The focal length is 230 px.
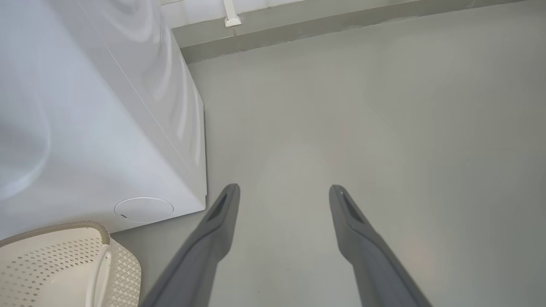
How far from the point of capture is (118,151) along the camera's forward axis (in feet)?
1.157

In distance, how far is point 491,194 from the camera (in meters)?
0.486

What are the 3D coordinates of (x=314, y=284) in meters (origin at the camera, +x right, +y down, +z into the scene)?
(0.080, 0.253, 0.416)

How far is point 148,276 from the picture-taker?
0.465 m

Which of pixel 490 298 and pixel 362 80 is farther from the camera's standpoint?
pixel 362 80

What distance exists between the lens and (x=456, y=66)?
819 mm

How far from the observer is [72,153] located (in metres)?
0.335

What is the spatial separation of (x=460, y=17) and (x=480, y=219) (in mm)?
1095

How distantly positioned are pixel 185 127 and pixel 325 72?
1.930 feet

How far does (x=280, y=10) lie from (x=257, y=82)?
496 millimetres

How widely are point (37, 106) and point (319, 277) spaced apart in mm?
511

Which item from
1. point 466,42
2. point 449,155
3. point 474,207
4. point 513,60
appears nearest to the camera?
point 474,207

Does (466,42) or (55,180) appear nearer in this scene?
(55,180)

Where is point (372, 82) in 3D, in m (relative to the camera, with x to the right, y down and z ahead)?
(0.350, -0.249, 0.811)

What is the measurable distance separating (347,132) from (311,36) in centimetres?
63.1

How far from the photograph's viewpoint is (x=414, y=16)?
1091mm

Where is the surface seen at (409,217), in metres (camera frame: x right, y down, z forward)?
(0.301, 0.140, 0.478)

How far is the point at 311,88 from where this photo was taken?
83.0 cm

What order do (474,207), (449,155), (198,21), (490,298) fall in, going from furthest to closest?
(198,21) > (449,155) > (474,207) > (490,298)

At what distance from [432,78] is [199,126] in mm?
797

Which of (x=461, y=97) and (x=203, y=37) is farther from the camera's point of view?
(x=203, y=37)

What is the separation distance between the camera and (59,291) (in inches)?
18.36

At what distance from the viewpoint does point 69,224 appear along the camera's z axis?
413 millimetres
